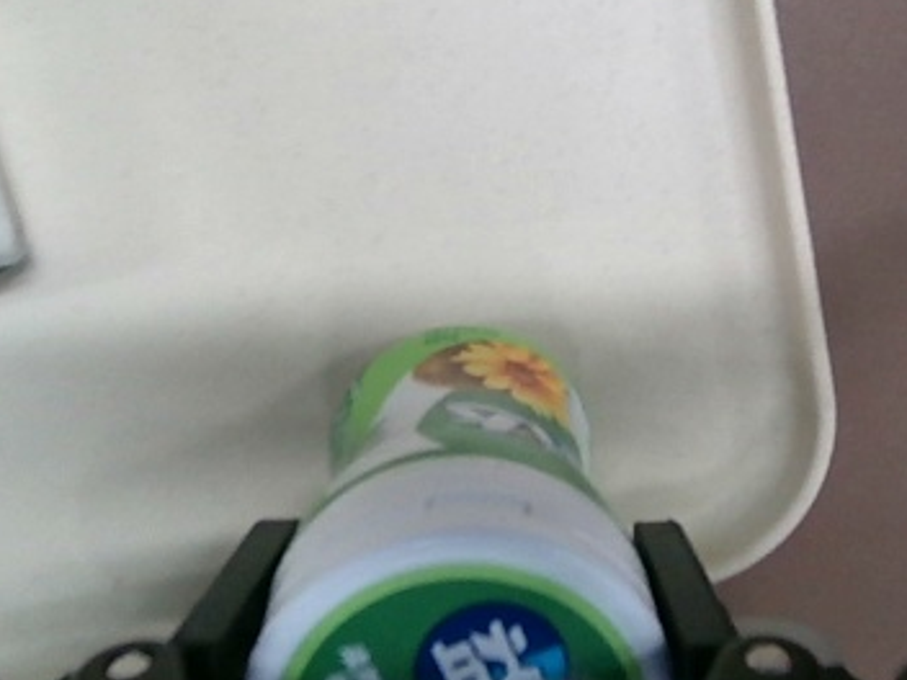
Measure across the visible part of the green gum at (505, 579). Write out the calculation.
True size ~ 4.6 cm
Endpoints: (274, 579), (648, 579)
Size in the image = 648 - 274 = 374 px
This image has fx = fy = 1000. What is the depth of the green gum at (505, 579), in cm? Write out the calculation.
Depth = focal length * true size / size in the image = 1000 * 4.6 / 374 = 12.3 cm
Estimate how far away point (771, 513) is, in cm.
20.3
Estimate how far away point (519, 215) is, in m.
0.199
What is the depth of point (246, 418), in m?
0.202
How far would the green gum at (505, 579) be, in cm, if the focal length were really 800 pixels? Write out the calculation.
Depth = focal length * true size / size in the image = 800 * 4.6 / 374 = 9.8 cm
